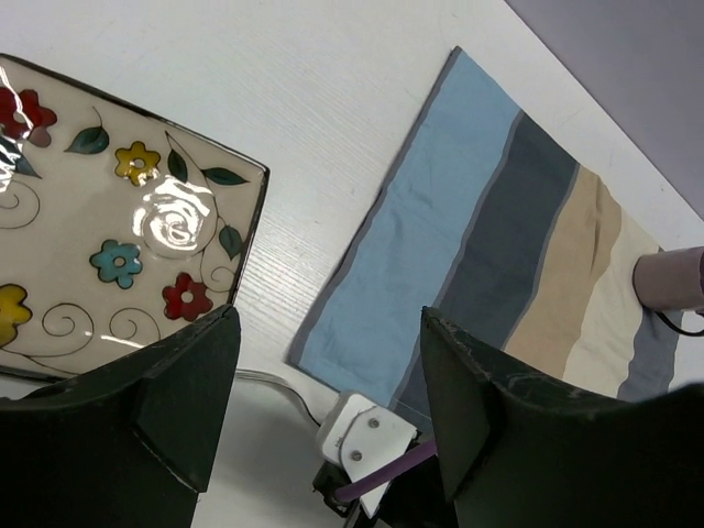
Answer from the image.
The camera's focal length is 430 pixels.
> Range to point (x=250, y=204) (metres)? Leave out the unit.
0.371
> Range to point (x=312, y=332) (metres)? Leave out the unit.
0.401
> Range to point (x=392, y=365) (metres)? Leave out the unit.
0.433
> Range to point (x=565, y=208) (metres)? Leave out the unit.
0.559
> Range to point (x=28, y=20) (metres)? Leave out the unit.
0.326
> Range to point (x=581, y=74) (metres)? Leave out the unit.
0.598
